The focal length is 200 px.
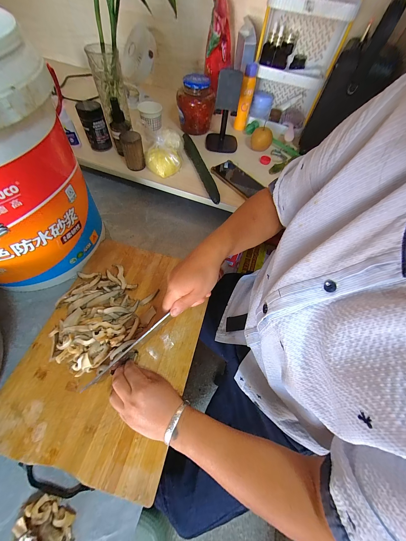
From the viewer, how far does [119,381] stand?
297mm

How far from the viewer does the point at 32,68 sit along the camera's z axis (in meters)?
0.245

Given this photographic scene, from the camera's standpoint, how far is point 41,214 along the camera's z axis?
320 mm

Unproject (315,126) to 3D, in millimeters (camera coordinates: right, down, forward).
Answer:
(343, -440, 601)

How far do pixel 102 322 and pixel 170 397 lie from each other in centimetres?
17.8

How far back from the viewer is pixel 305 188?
0.266m

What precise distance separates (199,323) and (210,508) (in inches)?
13.80

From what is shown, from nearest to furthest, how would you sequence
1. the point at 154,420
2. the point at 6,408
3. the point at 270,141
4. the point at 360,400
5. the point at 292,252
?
the point at 360,400, the point at 292,252, the point at 154,420, the point at 6,408, the point at 270,141

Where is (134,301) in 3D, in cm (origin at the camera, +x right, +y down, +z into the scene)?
(-14.3, 6.5, 41.4)

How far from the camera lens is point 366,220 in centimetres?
17.1

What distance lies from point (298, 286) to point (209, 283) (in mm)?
118

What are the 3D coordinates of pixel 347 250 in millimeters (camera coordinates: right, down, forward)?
(139, -19, 190)

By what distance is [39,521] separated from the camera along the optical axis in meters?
0.255

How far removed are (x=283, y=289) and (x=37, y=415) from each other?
0.418 metres

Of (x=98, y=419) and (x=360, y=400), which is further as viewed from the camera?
(x=98, y=419)

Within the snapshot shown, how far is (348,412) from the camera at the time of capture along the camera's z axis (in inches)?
6.37

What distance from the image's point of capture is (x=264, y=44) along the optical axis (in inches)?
24.85

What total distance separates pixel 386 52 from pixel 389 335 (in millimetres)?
708

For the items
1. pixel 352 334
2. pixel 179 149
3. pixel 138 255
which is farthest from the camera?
pixel 179 149

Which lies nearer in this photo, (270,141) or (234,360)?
(234,360)

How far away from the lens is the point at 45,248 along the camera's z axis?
0.354 meters

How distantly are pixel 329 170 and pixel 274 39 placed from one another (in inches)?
29.15

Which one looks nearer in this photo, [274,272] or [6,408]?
[274,272]
